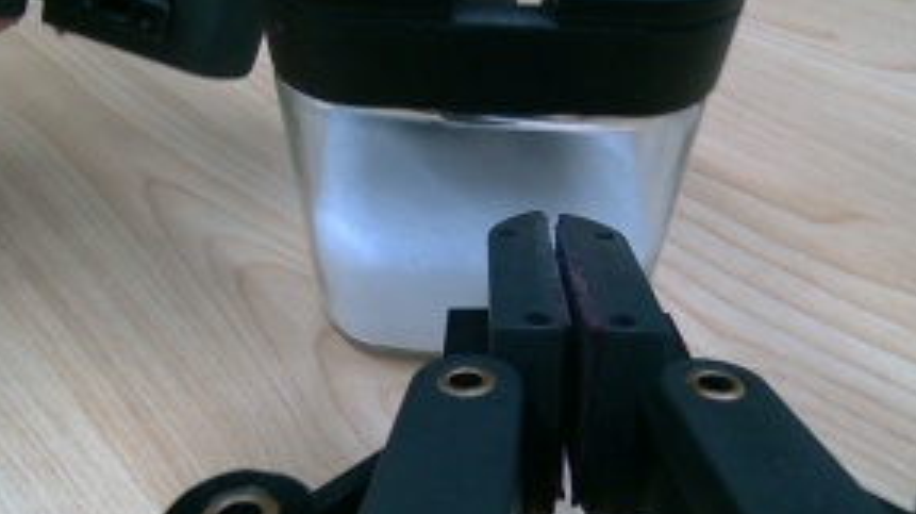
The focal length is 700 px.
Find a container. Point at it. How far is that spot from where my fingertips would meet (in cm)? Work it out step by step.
Where the fingertips would meet: pixel (548, 289), depth ≈ 11.2 cm
Container: pixel (499, 106), depth ≈ 10.1 cm
Ahead = object depth − fingertip depth = 10.1 − 11.2 = -1.1 cm
Right of the fingertips ≈ -0.8 cm
Down from the fingertips ≈ -2.7 cm
Distance = √(ahead² + right² + down²) = √((-1.1)² + (-0.8)² + (-2.7)²) = 3.0 cm
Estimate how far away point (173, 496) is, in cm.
12.8
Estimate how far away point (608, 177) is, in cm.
9.9
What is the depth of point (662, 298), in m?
0.168
